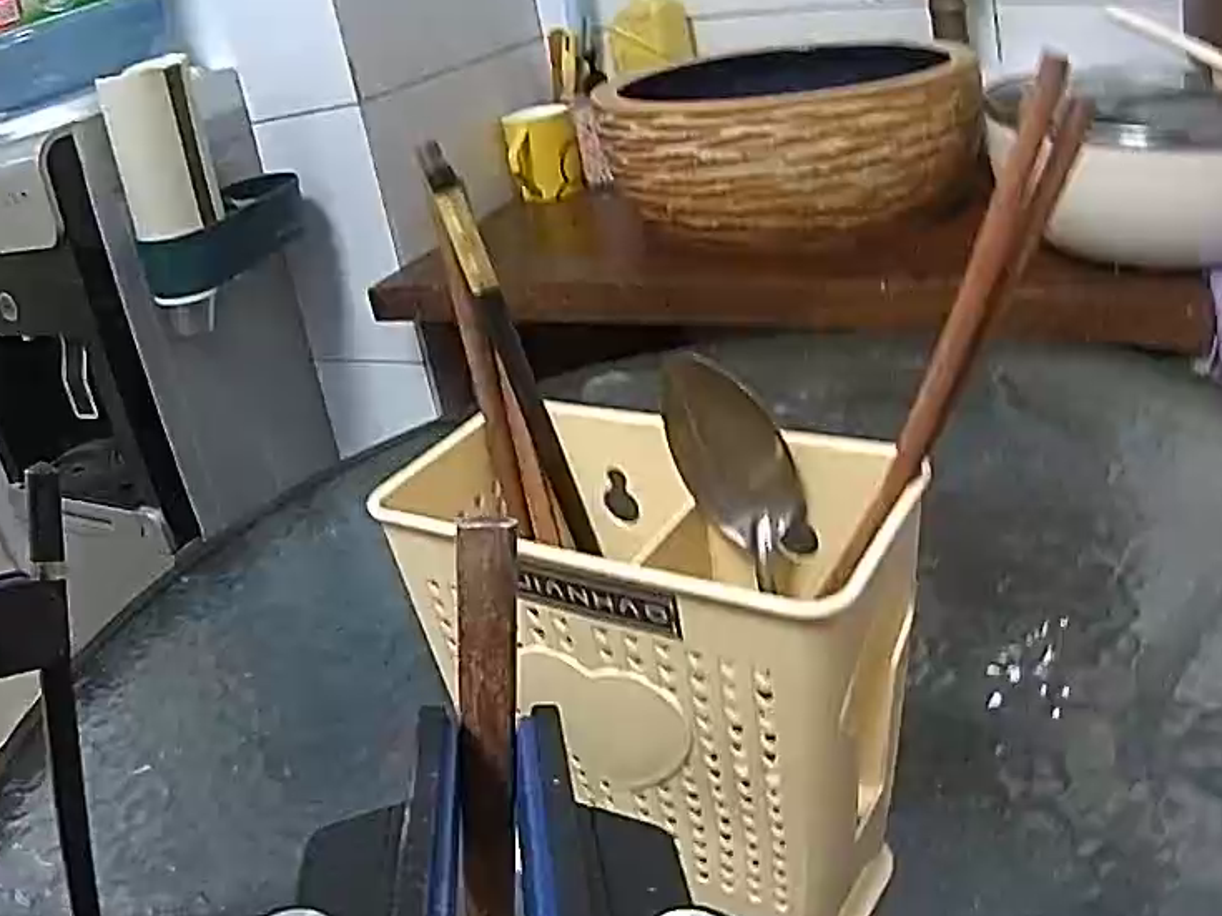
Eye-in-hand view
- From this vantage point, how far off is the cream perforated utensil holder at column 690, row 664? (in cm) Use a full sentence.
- The range from the camera to the cream perforated utensil holder at column 690, row 664 is 24.2 cm.
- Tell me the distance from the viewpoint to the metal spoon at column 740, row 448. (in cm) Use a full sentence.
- The metal spoon at column 740, row 448 sits 27.9 cm from the camera.
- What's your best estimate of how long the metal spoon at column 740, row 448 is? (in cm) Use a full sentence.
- The estimated length of the metal spoon at column 740, row 448 is 6.6 cm.
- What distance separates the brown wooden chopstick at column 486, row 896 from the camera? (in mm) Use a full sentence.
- The brown wooden chopstick at column 486, row 896 is at a depth of 116 mm.
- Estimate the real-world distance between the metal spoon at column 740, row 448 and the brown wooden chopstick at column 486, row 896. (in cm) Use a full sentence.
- The metal spoon at column 740, row 448 and the brown wooden chopstick at column 486, row 896 are 18.7 cm apart.
